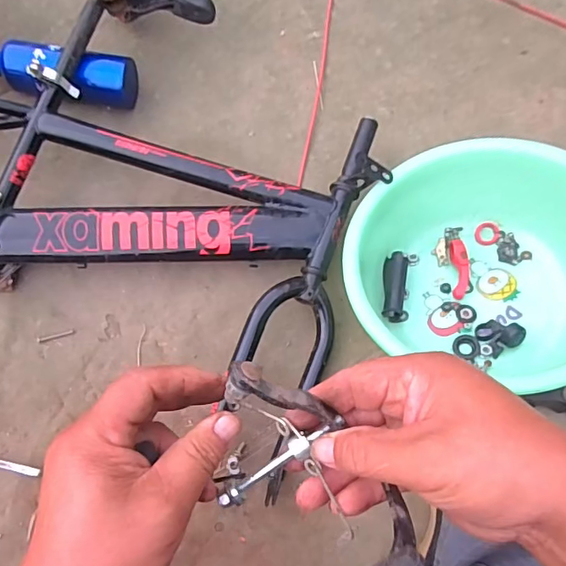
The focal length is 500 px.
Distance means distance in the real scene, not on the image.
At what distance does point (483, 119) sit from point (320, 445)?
780 millimetres

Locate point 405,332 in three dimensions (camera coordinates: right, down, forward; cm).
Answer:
(17.9, 7.9, 74.4)

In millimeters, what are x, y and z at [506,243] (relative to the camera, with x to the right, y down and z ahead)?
(332, -50, 783)

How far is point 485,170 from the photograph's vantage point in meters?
0.773

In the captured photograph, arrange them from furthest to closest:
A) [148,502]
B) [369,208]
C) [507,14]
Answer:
[507,14]
[369,208]
[148,502]

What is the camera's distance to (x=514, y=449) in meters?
0.205

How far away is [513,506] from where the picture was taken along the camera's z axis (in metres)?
0.200

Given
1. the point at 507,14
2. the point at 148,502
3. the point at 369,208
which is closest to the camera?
the point at 148,502

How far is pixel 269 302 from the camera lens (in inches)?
27.13

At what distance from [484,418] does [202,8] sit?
754 mm

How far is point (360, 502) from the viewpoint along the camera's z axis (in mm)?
251

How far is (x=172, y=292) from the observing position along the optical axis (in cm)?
75.7

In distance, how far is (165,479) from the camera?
0.223 meters

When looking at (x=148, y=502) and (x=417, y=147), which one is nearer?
(x=148, y=502)

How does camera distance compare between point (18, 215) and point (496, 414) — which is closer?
point (496, 414)

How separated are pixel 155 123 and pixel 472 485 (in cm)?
76.3

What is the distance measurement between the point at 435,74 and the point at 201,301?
1.747 ft

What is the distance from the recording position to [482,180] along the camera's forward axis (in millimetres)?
780

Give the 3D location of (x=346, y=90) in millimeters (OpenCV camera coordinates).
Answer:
(100, -298, 876)

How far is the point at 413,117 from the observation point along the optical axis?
0.872m

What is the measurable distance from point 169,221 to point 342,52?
1.384ft

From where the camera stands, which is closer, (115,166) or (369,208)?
(369,208)

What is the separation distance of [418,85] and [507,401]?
76.7 cm
